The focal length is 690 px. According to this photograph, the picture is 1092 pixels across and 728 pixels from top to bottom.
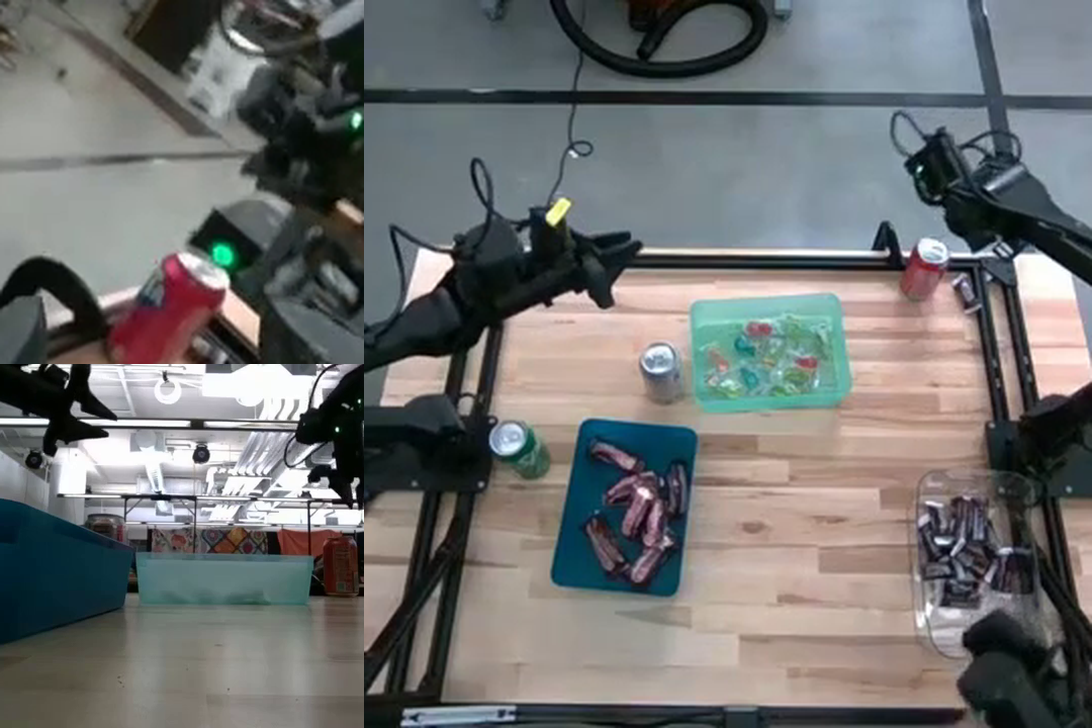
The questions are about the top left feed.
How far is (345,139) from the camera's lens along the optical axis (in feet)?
1.76

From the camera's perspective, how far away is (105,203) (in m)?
3.15

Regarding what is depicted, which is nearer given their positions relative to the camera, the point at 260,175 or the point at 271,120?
the point at 271,120

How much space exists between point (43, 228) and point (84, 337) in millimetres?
2068

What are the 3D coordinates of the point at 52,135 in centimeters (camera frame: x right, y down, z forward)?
(-66.2, -23.5, 345.2)

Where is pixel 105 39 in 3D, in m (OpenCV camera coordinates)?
(-0.636, -1.152, 5.617)

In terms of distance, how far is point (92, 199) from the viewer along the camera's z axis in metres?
3.12

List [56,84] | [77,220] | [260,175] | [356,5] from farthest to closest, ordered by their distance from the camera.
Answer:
[56,84] → [77,220] → [260,175] → [356,5]

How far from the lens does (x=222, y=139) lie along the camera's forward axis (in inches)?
206.81

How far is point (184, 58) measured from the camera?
573.5cm

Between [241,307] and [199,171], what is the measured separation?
340.3 centimetres

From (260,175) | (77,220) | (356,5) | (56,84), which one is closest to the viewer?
(356,5)

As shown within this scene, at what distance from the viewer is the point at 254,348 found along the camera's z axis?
79.3 cm

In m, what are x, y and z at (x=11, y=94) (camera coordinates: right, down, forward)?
(-0.912, -0.464, 3.619)

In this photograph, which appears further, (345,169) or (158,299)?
(158,299)

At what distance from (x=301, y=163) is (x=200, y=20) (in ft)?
17.10

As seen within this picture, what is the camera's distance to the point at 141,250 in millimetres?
2974

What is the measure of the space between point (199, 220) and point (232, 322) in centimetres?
283.4

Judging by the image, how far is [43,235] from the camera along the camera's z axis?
102.07 inches

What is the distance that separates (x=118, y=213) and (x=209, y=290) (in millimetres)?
2577

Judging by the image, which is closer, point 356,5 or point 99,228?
point 356,5

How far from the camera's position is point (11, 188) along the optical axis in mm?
2757

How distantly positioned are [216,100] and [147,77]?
1.856 feet
